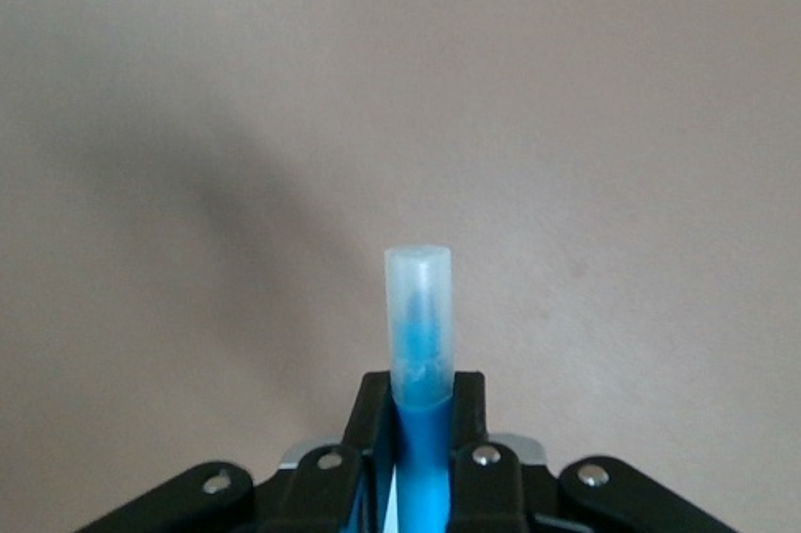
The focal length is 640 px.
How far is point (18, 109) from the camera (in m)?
0.341
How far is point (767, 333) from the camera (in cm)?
38.8
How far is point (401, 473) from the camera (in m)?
0.145
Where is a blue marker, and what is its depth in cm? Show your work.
Position in the image: (419, 268)
Opposite edges: (395, 407), (449, 406)
Size in the image = √((449 − 395)² + (407 − 406)²) = 54 px
Actual size ≈ 1.2 cm
Depth = focal length × actual size ÷ size in the image = 640 × 1.2 ÷ 54 = 14.2 cm
